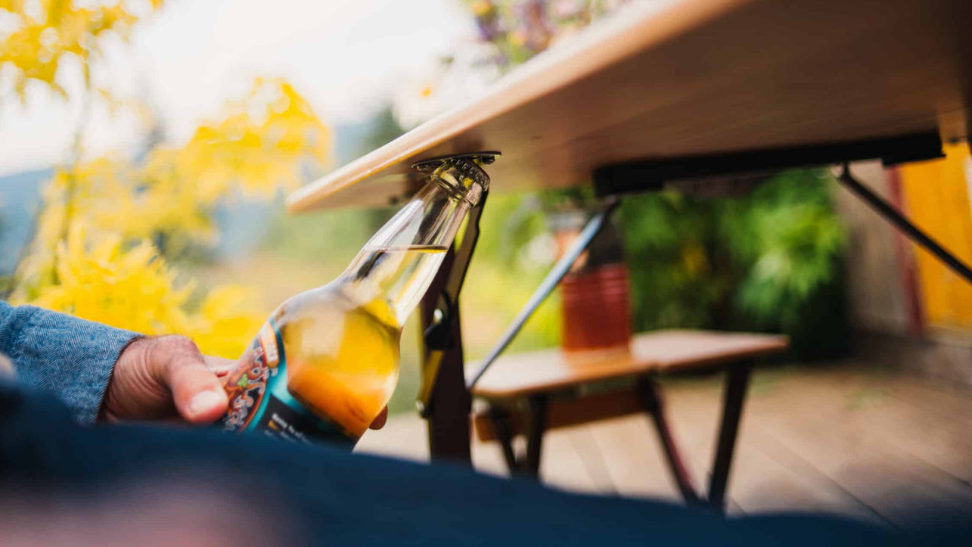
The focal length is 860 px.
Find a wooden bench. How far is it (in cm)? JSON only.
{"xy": [616, 394], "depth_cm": 138.5}
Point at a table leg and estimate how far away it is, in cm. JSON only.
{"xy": [446, 352], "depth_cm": 76.9}
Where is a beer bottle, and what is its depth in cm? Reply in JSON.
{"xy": [349, 324], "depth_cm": 48.8}
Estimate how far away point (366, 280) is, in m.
0.514
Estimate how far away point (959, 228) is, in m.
2.034
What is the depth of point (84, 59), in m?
1.182
